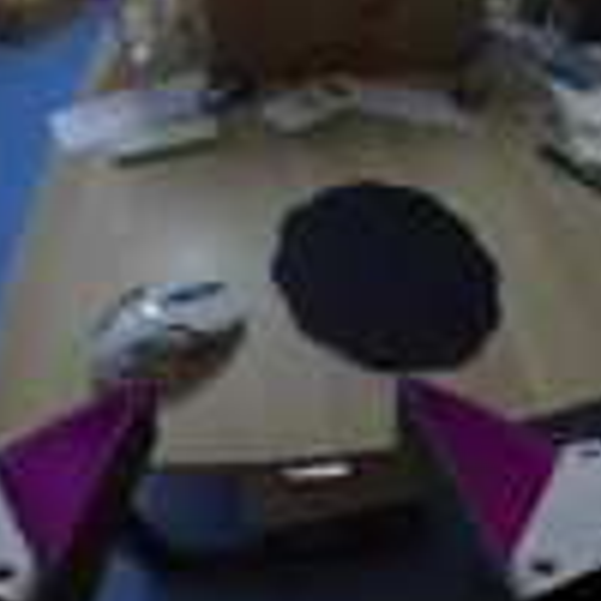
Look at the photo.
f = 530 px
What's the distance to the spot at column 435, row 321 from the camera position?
41.8 cm.
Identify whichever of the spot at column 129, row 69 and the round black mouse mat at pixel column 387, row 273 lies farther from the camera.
the spot at column 129, row 69
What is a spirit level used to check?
A spirit level is used to check whether a surface is perfectly horizontal or vertical.
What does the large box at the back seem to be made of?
Cardboard
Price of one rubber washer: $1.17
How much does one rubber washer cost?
One rubber washer costs $1.17.
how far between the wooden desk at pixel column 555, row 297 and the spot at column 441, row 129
It comes to 27.1 cm.
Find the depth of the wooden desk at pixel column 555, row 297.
44.0 cm.
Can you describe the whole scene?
A gripper with two purple-and-black fingers is open in front of a light wood-toned desk. A pale computer mouse sits to the left of a dark, scalloped-edge mat. Papers, small pale devices and a big brown box are towards the back, and part of a blue floor is visible.
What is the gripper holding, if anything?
Nothing
